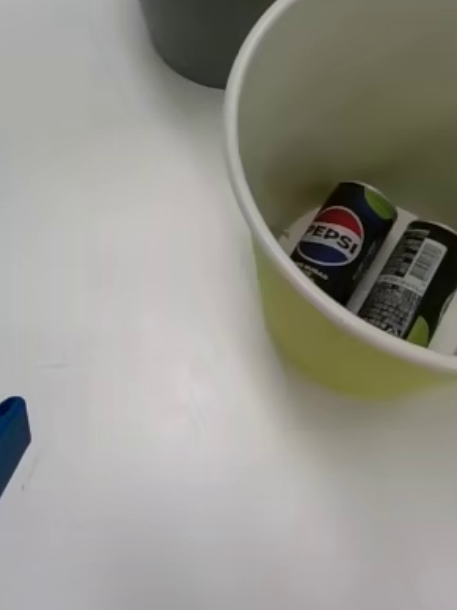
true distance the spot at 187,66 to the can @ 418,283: 10 inches
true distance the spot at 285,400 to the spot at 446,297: 5 inches
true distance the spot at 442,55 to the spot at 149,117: 10 inches
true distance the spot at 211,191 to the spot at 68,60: 7 inches
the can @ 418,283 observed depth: 15 inches
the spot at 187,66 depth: 19 inches
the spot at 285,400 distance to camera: 17 inches
